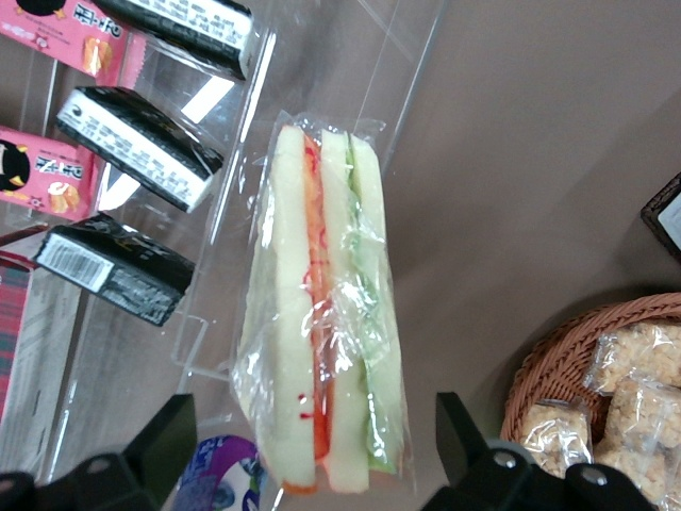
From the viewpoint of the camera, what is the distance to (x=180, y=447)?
12.8 cm

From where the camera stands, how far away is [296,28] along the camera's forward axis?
325mm

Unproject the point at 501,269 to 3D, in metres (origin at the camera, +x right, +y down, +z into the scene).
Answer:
(0.152, 0.013, 0.397)

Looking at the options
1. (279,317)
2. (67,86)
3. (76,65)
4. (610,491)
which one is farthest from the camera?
(67,86)

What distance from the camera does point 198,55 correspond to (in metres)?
0.203

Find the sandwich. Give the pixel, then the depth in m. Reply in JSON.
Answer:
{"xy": [325, 319], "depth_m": 0.146}

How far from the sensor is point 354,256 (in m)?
0.163

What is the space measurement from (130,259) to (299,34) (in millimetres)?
223

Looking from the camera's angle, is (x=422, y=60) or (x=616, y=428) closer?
(x=422, y=60)

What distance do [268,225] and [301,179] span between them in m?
0.025

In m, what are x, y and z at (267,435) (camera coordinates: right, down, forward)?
(-0.025, 0.059, 0.133)

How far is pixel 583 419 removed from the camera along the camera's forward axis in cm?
39.0

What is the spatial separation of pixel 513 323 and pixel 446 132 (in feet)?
0.662

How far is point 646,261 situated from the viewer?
40.9cm

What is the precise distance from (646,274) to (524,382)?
178mm

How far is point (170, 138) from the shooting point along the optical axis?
0.208 meters

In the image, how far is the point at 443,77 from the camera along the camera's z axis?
1.135 ft

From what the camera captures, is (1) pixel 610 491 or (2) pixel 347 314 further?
(2) pixel 347 314
